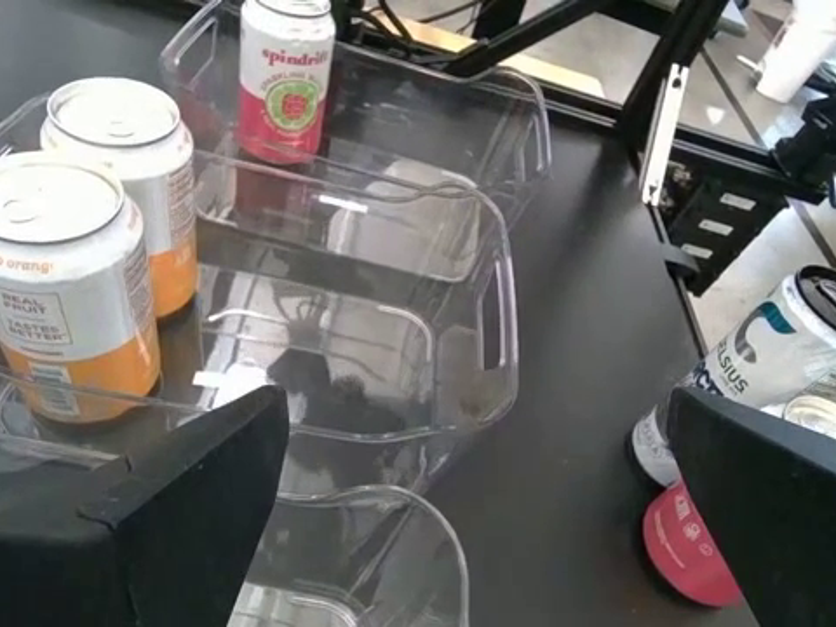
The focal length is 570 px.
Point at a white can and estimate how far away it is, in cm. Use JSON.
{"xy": [112, 124], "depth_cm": 26.6}
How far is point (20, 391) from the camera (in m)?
0.280
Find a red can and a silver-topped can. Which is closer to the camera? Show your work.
Red can: pixel (286, 49), depth ≈ 39.4 cm
Silver-topped can: pixel (817, 337), depth ≈ 26.0 cm
Compare the depths: 26.0 < 39.4
Closer: silver-topped can
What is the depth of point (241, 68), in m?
0.419
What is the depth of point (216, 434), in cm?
8.1
